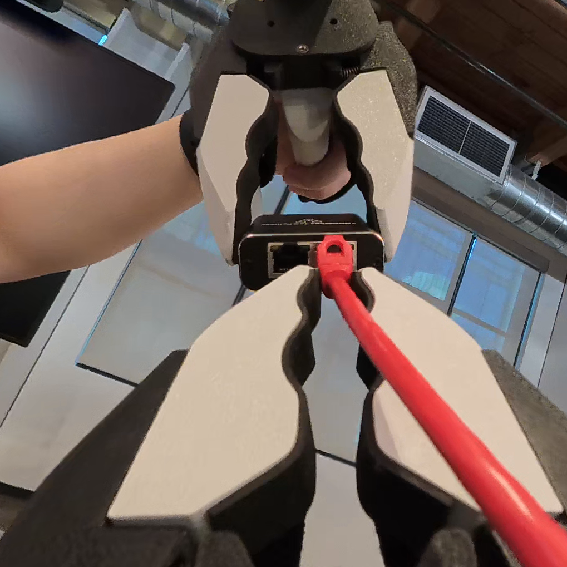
Question: What is the depth value of the surface at (34, 230), in cm? Round it. Number only.
Answer: 38

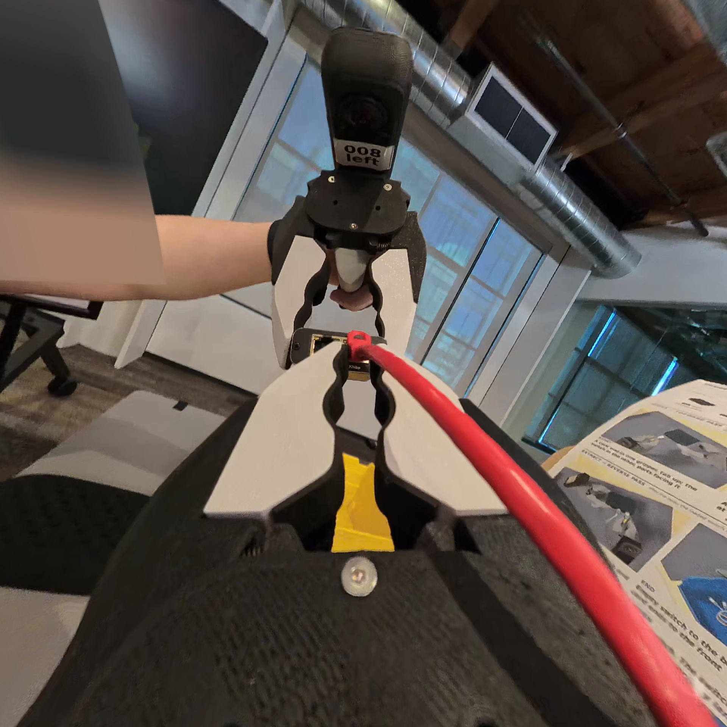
Question: What is the depth value of the surface at (106, 360), in cm? Round it. Number only.
Answer: 224

